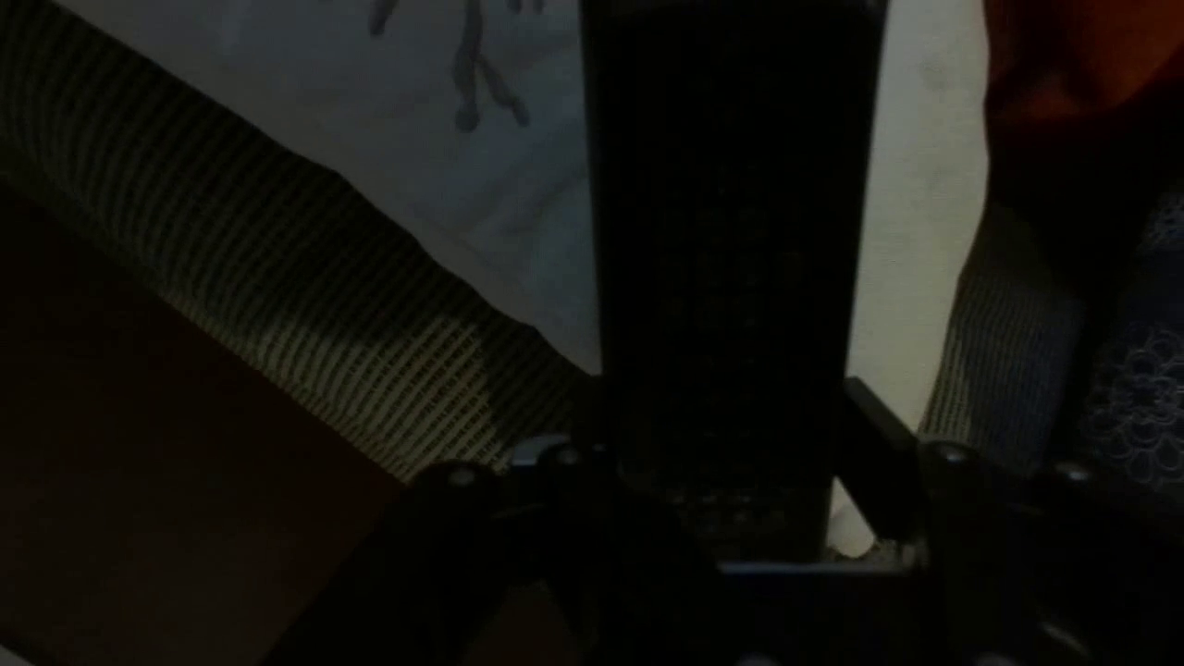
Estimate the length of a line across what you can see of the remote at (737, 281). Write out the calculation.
True span: about 4.8 cm
Edge pixels: (599, 281), (854, 281)
Apparent span = 854 - 599 = 255 px
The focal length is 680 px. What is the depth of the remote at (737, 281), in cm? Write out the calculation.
Distance from the camera = focal length * true span / apparent span = 680 * 4.8 / 255 = 12.8 cm
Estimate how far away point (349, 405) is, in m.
0.253
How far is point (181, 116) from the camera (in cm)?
21.7
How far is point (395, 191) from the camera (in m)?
0.176
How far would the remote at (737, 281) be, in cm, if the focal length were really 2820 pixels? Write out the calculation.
Distance from the camera = focal length * true span / apparent span = 2820 * 4.8 / 255 = 53.1 cm
